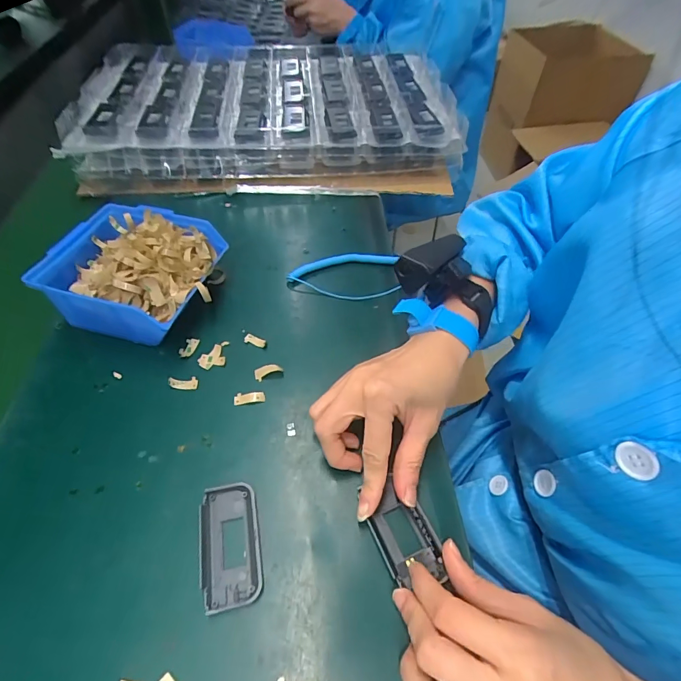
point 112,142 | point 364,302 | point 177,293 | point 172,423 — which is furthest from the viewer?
point 112,142

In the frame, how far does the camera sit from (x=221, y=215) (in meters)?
0.526

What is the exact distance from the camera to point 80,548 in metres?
0.268

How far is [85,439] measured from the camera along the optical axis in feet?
1.036

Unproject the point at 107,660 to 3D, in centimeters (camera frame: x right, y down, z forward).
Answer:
(-13.6, 18.7, 23.1)

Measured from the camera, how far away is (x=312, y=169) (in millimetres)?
535

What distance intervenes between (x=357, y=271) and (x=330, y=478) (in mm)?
235

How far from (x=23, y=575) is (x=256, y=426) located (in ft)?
0.569

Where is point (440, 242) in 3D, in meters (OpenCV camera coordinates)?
(0.086, -0.084, 0.338)

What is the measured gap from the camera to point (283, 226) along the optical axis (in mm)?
509

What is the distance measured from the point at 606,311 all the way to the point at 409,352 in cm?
12.7

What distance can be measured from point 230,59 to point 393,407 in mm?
683

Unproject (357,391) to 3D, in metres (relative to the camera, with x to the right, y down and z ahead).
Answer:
(0.012, 0.037, 0.286)

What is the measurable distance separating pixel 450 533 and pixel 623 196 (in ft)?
0.800

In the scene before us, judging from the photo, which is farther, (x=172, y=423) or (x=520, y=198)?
(x=520, y=198)

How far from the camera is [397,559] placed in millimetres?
264

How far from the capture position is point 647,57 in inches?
56.65

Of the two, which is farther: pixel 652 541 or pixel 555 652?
pixel 652 541

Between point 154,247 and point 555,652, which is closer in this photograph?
point 555,652

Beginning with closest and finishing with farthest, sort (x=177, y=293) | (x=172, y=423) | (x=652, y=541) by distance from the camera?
(x=652, y=541)
(x=172, y=423)
(x=177, y=293)

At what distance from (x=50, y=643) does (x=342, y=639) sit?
17.4cm

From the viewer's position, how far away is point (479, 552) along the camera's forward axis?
368 millimetres

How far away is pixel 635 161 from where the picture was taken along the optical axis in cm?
23.4
